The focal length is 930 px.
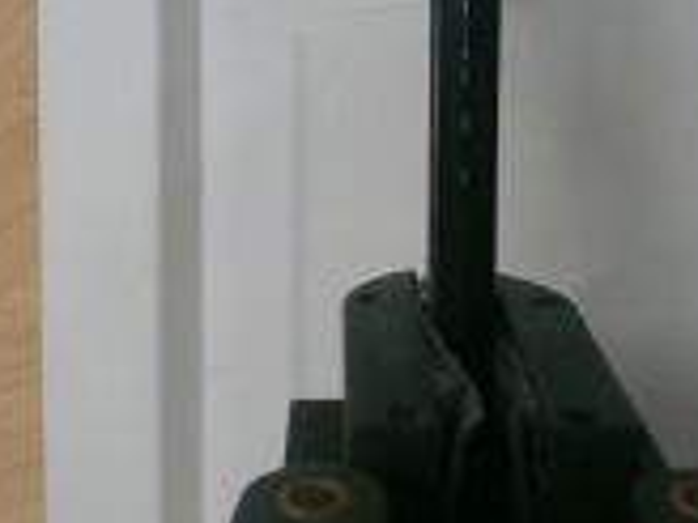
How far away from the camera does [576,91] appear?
0.514 feet

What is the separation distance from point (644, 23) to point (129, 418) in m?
0.13

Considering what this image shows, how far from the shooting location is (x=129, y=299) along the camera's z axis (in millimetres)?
204

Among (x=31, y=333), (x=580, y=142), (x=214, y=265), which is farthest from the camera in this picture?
(x=31, y=333)

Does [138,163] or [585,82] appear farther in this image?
[138,163]

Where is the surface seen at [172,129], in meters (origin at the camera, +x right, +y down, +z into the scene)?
(-0.037, -0.028, 0.196)

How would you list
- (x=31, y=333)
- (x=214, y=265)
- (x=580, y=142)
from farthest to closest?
1. (x=31, y=333)
2. (x=214, y=265)
3. (x=580, y=142)

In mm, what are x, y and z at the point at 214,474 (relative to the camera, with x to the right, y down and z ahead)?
(-29, 46, 197)

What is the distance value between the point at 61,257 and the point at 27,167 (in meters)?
0.06

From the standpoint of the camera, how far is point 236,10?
0.619ft

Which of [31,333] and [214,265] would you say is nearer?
[214,265]

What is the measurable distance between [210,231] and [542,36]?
78 millimetres

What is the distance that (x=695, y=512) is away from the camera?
0.07 meters

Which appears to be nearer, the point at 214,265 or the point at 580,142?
the point at 580,142

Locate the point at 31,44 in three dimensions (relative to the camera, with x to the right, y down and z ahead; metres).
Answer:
(-0.087, -0.059, 0.258)

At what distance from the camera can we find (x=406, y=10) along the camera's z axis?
0.17m

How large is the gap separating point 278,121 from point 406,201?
0.03m

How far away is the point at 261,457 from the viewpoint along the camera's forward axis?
18.9 centimetres

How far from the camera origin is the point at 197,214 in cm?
19.6

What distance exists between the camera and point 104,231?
0.682 ft

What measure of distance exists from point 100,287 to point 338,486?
14.6cm

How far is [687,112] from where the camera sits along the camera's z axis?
14.8 centimetres

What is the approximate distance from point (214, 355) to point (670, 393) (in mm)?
93
